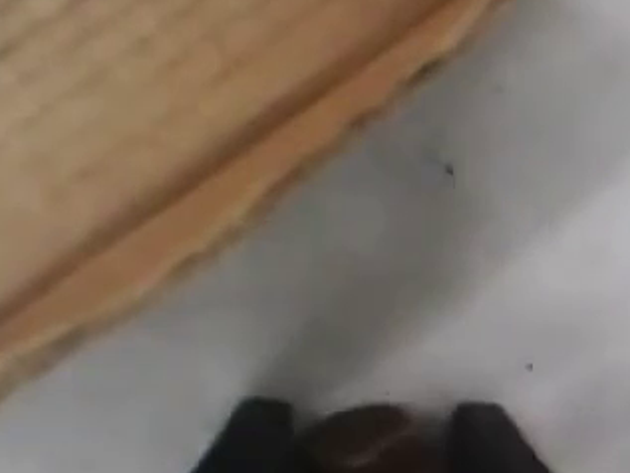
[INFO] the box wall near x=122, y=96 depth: 119 millimeters
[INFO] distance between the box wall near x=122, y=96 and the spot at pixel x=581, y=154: 57 millimeters
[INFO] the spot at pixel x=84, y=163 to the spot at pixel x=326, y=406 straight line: 42 millimeters
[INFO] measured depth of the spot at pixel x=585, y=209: 121 millimeters
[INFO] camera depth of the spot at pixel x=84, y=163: 120 millimeters
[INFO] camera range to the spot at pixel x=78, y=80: 119 millimeters
